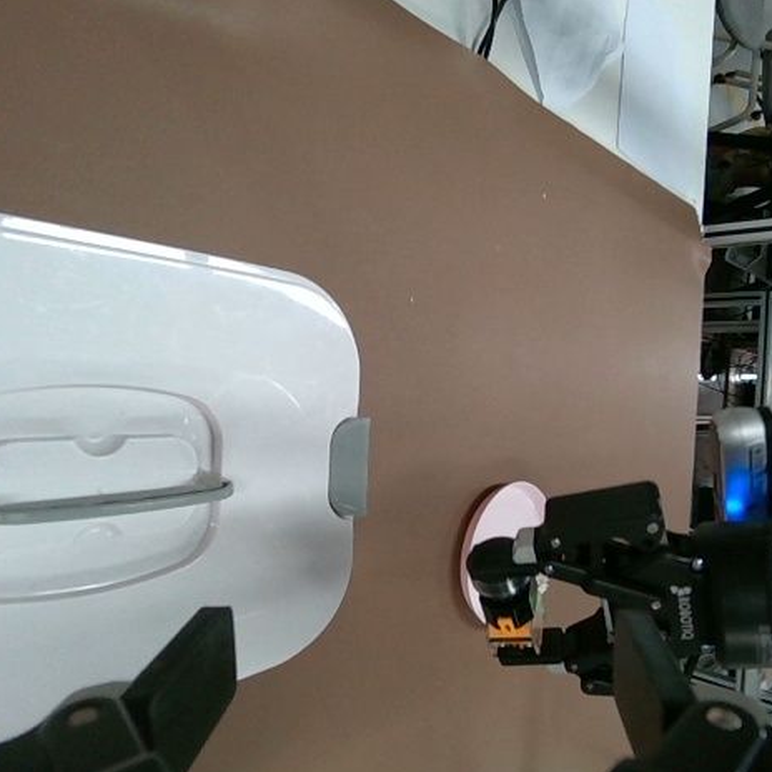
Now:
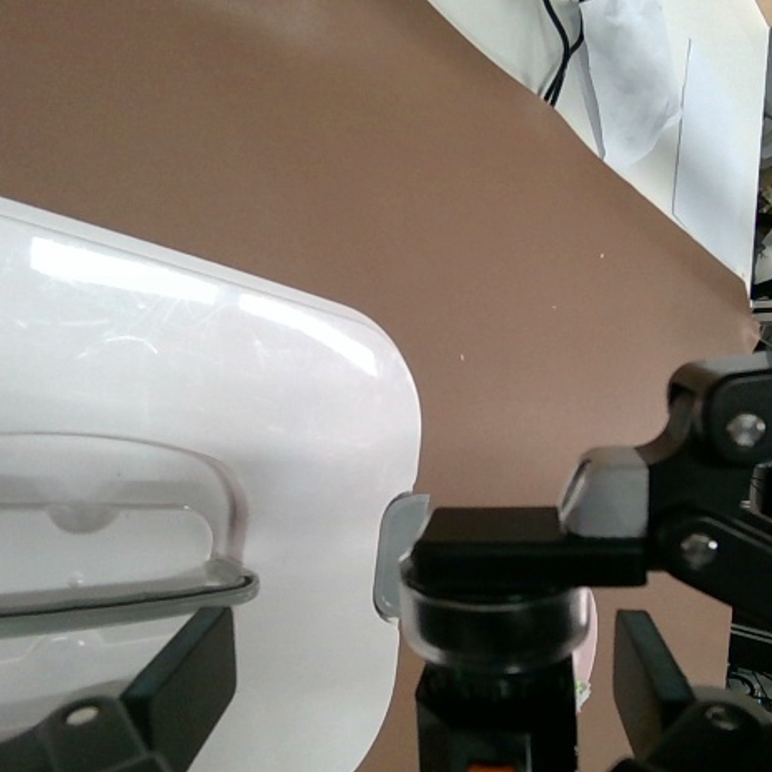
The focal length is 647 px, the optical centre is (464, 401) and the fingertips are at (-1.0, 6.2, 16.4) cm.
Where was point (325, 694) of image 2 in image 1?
[295, 572]
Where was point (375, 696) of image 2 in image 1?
[335, 574]
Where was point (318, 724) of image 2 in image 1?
[291, 594]
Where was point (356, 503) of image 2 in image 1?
[309, 427]
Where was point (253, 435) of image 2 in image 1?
[221, 379]
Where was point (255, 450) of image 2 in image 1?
[223, 390]
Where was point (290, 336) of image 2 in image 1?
[243, 301]
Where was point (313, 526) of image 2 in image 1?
[275, 446]
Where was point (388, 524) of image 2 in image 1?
[337, 443]
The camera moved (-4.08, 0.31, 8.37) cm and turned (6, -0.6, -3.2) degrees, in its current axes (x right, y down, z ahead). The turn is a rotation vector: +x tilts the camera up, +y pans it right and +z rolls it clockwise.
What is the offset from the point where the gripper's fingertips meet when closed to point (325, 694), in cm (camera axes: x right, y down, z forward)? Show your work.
In image 1: (295, 572)
Lens distortion: small
With the camera's turn undone = (295, 572) rotated by (-6, 0.6, 3.2) degrees = (285, 636)
Shift in y = 636 - 694 = -58 px
Pixels from centre = 636 - 401 = 235 px
Depth = (focal length · move down - pixels from centre · move ahead) / shift = (647 · 0.31 - 235 · 8.37) / (-58) = (200.57 - 1966.95) / (-58) = -1766.38 / (-58) = 30.5 cm
Right of the camera = (x - centre x) · depth / focal length = (325 - 464) · 30.5 / 647 = -6.6 cm
Down from the camera = (y - centre y) · depth / focal length = (694 - 401) · 30.5 / 647 = 13.8 cm
Offset = (right, down, depth) - fingertips = (-6.6, 13.8, 30.5) - (-1.0, 6.2, 16.4) = (-5.6, 7.6, 14.1) cm
If I closed now, would that point be between the fingertips? no
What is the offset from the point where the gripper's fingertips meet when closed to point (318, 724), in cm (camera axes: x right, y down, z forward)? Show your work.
In image 1: (291, 594)
Lens distortion: small
With the camera's turn undone = (291, 594) rotated by (-6, 0.6, 3.2) degrees = (279, 659)
Shift in y = 659 - 724 = -65 px
Pixels from centre = 659 - 401 = 258 px
Depth = (focal length · move down - pixels from centre · move ahead) / shift = (647 · 0.31 - 258 · 8.37) / (-65) = (200.57 - 2159.46) / (-65) = -1958.89 / (-65) = 30.1 cm
Right of the camera = (x - centre x) · depth / focal length = (318 - 464) · 30.1 / 647 = -6.8 cm
Down from the camera = (y - centre y) · depth / focal length = (724 - 401) · 30.1 / 647 = 15.0 cm
Offset = (right, down, depth) - fingertips = (-6.8, 15.0, 30.1) - (-1.0, 6.2, 16.4) = (-5.8, 8.8, 13.7) cm
If I closed now, would that point be between the fingertips? no
